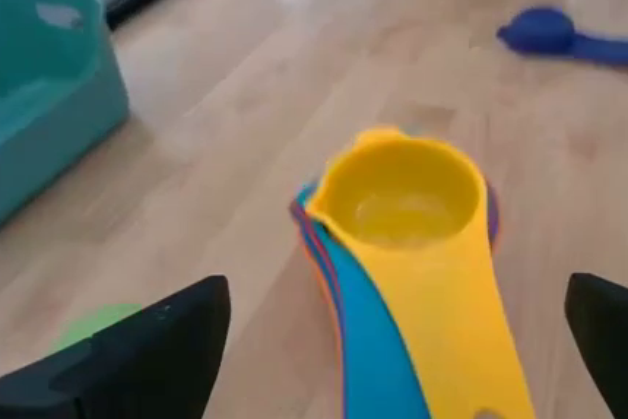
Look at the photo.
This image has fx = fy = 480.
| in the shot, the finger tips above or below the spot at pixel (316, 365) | above |
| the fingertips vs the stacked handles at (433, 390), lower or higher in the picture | higher |
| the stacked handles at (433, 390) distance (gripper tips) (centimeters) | 5 |
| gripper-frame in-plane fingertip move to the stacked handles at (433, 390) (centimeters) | 1 to the right and 4 down |
